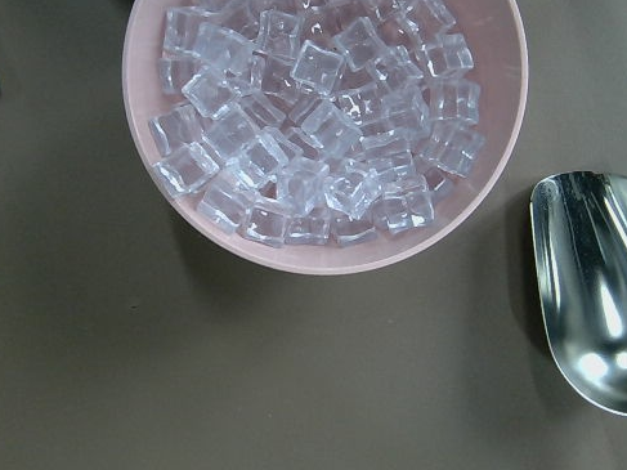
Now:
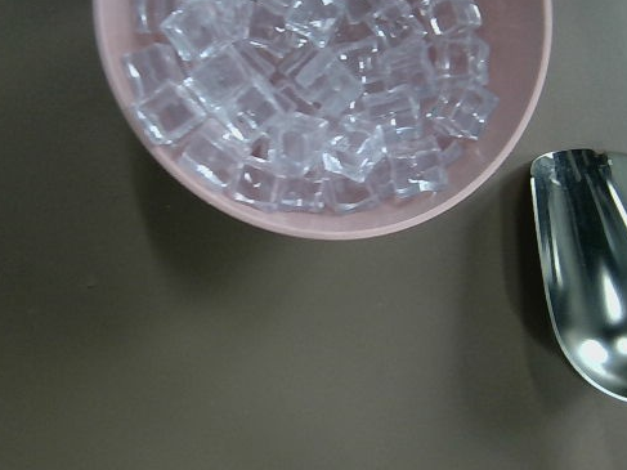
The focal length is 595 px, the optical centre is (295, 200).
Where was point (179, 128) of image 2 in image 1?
[196, 180]
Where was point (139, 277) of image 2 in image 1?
[178, 296]
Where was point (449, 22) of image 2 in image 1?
[443, 66]
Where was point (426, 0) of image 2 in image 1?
[422, 46]
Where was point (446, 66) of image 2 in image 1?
[440, 106]
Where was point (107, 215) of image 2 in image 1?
[149, 243]
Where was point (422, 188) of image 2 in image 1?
[415, 222]
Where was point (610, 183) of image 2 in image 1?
[609, 204]
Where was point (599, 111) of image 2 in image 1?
[604, 133]
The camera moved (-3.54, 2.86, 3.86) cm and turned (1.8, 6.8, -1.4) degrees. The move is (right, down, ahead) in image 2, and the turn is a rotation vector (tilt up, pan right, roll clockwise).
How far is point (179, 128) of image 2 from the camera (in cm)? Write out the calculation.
In image 1: (196, 180)
Lens distortion: small
Corrected for the turn = (196, 180) rotated by (-1.8, -6.8, 1.4) degrees = (122, 195)
Shift in y = 195 − 128 = 67 px
Pixels from centre = 195 − 200 = -5 px
Depth = (focal length × move down − pixels from centre × move ahead) / shift = (595 × 2.86 − (-5) × 3.86) / 67 = (1701.7 − (-19.3)) / 67 = 1721 / 67 = 25.7 cm
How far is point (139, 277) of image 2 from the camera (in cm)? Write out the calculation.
In image 1: (178, 296)
Lens distortion: small
Corrected for the turn = (178, 296) rotated by (-1.8, -6.8, 1.4) degrees = (99, 315)
Shift in x = 99 − 139 = -40 px
Pixels from centre = 99 − 295 = -196 px
Depth = (focal length × move right − pixels from centre × move ahead) / shift = (595 × (-3.54) − (-196) × 3.86) / (-40) = (-2106.3 − (-756.56)) / (-40) = -1349.74 / (-40) = 33.7 cm
